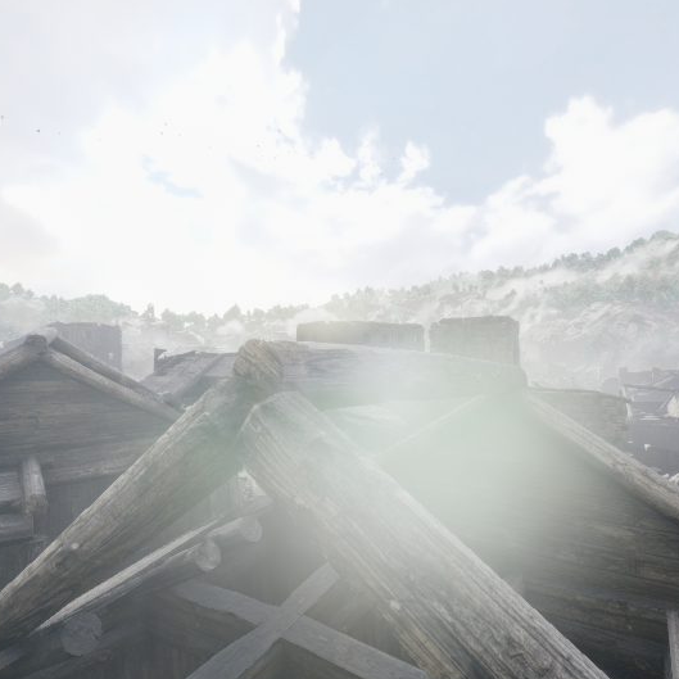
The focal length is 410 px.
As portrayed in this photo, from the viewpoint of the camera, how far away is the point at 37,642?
141 inches

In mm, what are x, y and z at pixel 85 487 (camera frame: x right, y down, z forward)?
(-6373, 3763, 10648)

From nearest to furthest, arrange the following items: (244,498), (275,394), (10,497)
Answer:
(275,394) → (10,497) → (244,498)

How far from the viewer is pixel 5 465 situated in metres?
9.72

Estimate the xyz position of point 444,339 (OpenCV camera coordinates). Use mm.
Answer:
(6719, 96, 25659)

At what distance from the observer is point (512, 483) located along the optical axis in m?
5.72

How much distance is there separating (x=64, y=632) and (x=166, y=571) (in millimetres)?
1281

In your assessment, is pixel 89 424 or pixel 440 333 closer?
pixel 89 424

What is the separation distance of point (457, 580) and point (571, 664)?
0.42m

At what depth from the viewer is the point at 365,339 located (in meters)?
44.3

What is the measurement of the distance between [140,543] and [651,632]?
5756 millimetres

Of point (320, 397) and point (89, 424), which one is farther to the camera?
point (89, 424)

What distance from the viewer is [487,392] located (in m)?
4.84

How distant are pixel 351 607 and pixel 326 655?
1.57m

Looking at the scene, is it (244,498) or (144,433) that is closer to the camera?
(144,433)

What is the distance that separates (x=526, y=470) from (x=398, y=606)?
4.89m

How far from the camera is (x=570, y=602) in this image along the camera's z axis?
5092mm

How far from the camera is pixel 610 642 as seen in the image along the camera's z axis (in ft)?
15.9

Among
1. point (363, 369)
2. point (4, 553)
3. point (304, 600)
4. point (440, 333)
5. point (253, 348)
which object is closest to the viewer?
point (253, 348)

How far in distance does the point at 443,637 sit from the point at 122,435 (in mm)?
11746

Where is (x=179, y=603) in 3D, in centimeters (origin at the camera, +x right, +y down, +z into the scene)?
(-208, 348, 545)

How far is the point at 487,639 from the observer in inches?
52.7

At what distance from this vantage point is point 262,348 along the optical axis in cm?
227
